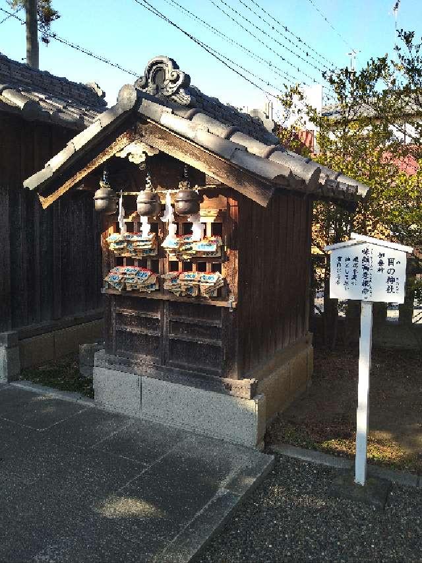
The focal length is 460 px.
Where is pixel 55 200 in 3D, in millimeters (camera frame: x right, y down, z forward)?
(-2376, -1236, 6965)

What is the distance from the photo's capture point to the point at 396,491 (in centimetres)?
529

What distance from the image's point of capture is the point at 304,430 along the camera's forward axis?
22.9 feet

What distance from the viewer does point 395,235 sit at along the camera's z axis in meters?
10.7

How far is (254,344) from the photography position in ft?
22.7

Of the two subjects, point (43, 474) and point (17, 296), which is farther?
point (17, 296)

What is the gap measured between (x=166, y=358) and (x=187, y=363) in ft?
1.20

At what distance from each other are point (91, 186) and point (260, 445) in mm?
4650

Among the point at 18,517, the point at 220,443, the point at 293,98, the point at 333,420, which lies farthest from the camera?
the point at 293,98

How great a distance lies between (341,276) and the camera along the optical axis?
5453 millimetres

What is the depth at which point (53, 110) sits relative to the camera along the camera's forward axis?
9094mm

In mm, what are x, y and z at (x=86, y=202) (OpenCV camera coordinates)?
(-2895, -1828, 10648)

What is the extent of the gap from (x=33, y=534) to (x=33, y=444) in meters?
1.96

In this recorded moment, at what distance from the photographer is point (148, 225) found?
6.63 metres

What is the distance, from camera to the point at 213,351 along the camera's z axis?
655 centimetres

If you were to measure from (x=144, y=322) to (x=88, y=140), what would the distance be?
9.11 ft

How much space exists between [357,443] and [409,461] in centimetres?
146

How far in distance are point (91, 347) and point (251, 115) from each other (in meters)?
7.16

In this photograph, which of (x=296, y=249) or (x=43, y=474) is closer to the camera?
(x=43, y=474)

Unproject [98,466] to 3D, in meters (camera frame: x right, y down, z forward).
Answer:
(-1.37, 2.26, 5.57)

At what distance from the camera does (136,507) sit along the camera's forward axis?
477 cm

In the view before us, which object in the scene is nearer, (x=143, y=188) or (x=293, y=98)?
(x=143, y=188)

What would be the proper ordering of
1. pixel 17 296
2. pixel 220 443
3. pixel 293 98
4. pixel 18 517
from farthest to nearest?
pixel 293 98 → pixel 17 296 → pixel 220 443 → pixel 18 517
